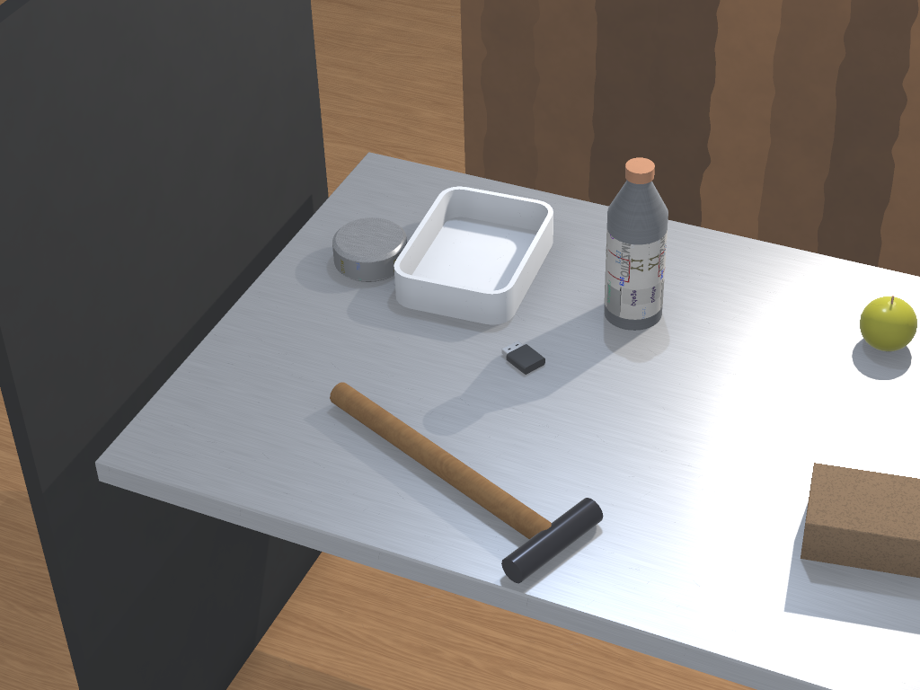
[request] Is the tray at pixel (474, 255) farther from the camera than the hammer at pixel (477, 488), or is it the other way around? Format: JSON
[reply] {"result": "tray"}
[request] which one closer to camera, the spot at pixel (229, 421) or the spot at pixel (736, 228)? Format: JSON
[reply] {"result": "spot at pixel (229, 421)"}
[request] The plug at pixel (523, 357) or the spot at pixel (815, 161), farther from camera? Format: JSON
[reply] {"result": "spot at pixel (815, 161)"}
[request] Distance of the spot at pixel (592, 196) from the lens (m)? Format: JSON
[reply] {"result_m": 2.42}
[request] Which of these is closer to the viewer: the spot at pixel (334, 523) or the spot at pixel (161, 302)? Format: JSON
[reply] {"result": "spot at pixel (334, 523)"}
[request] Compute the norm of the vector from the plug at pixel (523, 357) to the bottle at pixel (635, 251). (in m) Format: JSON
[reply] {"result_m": 0.16}
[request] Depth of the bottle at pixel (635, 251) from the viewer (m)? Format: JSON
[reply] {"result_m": 1.77}
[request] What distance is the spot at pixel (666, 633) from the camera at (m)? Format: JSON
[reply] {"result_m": 1.50}
